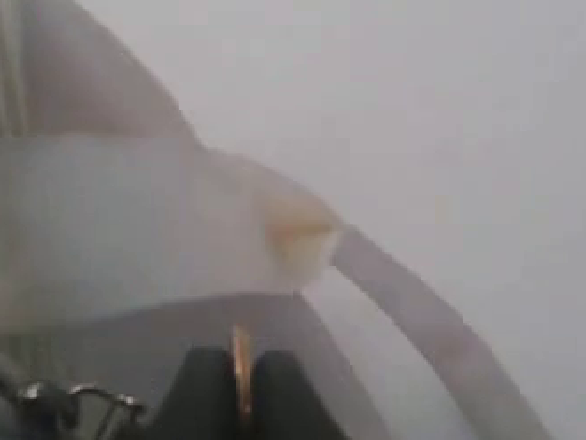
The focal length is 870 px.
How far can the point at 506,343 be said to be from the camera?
29.9 cm

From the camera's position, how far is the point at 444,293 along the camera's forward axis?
301 mm

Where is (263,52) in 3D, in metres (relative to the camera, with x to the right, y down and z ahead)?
(-0.011, -0.062, 0.321)

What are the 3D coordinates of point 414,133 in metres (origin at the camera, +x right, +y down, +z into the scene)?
(0.043, -0.031, 0.316)

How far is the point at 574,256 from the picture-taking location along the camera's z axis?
0.309 metres

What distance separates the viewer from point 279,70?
319 millimetres

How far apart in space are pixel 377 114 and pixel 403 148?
0.052 ft

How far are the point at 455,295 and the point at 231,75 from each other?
0.111m

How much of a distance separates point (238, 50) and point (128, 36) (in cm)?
4.1

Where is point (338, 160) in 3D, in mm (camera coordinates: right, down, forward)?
(16, -21, 311)

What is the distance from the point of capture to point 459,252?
1.002 feet

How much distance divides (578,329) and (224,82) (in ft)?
0.486

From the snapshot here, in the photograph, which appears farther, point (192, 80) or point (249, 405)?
point (192, 80)

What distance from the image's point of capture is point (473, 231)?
30.8 cm

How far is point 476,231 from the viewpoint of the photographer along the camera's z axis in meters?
0.308

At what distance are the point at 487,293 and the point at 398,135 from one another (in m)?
0.063

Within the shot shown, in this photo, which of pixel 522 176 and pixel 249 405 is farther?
pixel 522 176

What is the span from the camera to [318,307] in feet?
0.971

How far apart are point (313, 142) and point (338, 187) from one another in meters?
0.019

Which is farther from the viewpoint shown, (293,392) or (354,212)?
(354,212)

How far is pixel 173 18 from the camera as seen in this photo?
32.1cm
